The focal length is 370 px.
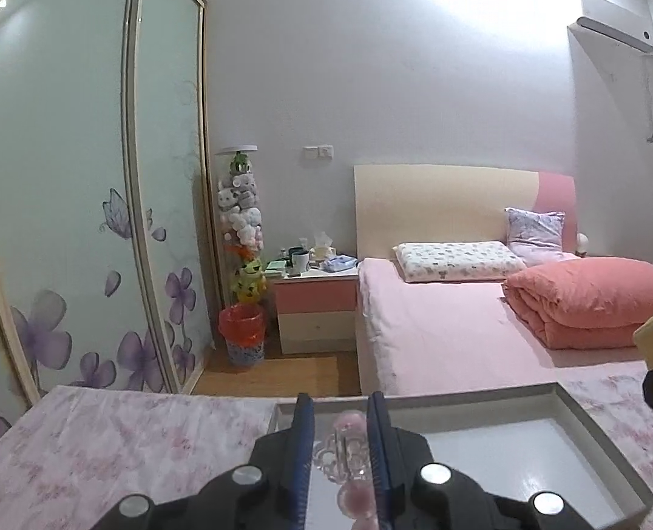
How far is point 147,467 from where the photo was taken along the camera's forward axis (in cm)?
30.9

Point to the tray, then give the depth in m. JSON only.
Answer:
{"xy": [573, 412], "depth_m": 0.316}

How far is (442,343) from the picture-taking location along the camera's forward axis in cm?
119.7

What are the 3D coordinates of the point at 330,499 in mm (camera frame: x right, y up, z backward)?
(2, -199, -272)

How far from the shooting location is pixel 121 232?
1.290 meters

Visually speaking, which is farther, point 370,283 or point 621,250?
point 621,250

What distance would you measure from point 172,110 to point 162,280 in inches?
34.50

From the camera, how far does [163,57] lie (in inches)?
60.02

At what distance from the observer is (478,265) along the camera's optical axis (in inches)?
69.63

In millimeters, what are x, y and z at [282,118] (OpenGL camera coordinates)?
(-266, 886, -2118)

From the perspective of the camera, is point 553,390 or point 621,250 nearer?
point 553,390

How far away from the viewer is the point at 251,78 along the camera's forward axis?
206.3 cm

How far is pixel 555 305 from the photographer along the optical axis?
1.069 metres

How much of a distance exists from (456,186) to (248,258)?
50.64 inches

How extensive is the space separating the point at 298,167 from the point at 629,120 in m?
2.495

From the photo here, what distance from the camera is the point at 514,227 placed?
2043 millimetres

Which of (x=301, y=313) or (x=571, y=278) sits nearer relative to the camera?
(x=571, y=278)

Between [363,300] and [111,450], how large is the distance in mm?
1479

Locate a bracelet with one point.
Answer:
(360, 524)
